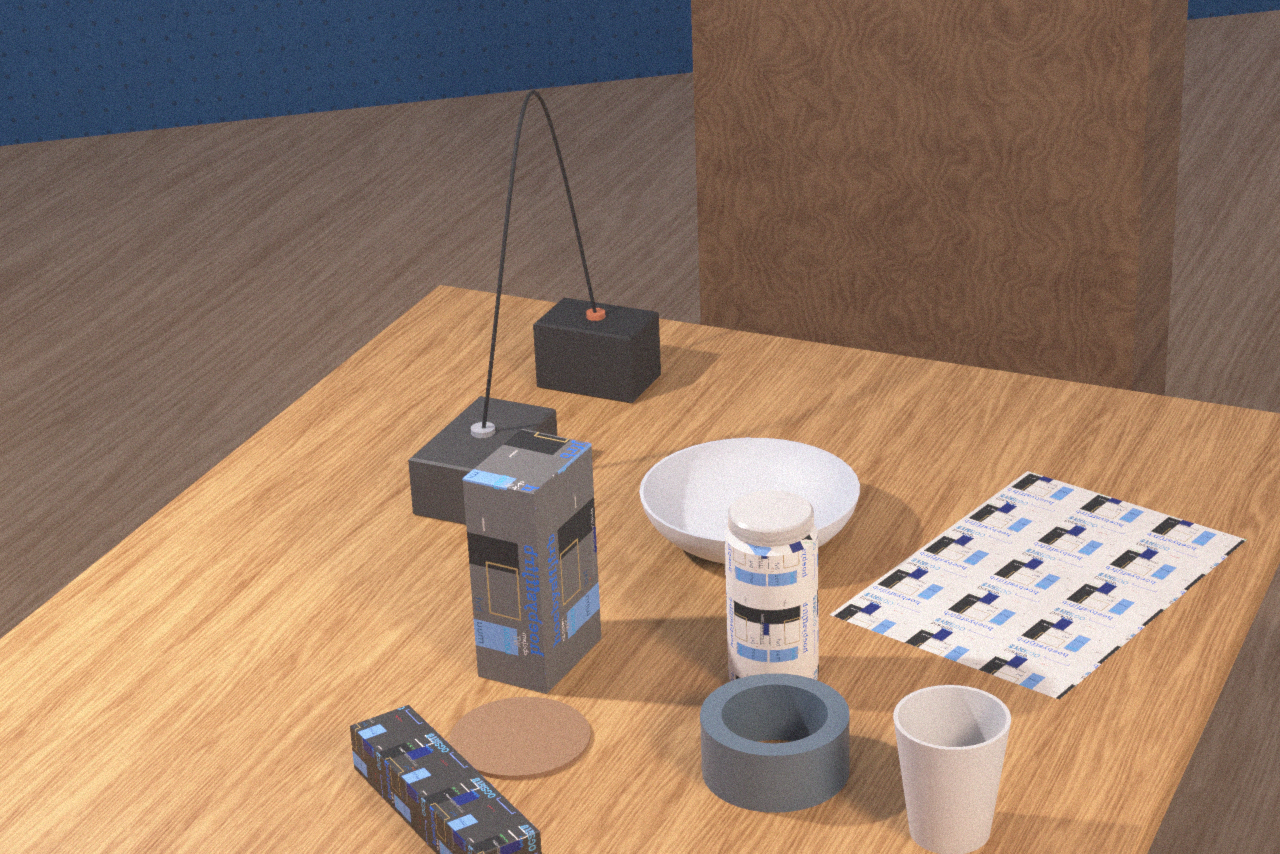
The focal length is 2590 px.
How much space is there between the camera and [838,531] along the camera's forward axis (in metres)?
2.118

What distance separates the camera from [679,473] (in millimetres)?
2213

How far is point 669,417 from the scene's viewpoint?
2380mm

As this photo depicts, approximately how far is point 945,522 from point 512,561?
436 mm

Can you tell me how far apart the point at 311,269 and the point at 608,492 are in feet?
7.015

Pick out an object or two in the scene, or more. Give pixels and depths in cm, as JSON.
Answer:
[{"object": "coaster", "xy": [521, 737], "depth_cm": 191.2}, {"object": "cup", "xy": [951, 764], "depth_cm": 172.6}]

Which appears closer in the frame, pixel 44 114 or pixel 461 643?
pixel 461 643

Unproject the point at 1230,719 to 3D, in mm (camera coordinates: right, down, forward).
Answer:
(687, 340, 3017)

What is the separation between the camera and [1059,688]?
1.950 meters

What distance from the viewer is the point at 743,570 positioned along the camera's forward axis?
6.243 ft

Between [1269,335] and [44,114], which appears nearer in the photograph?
[1269,335]

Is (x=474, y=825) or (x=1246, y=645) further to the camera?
(x=1246, y=645)

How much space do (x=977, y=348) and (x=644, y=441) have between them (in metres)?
1.006

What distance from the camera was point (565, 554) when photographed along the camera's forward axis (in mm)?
1955

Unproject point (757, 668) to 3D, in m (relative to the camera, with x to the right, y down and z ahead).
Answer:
(0.088, 0.180, 1.935)

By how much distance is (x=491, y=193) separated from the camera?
4.578 metres

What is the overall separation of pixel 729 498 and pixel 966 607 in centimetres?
25.5

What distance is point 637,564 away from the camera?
7.025ft
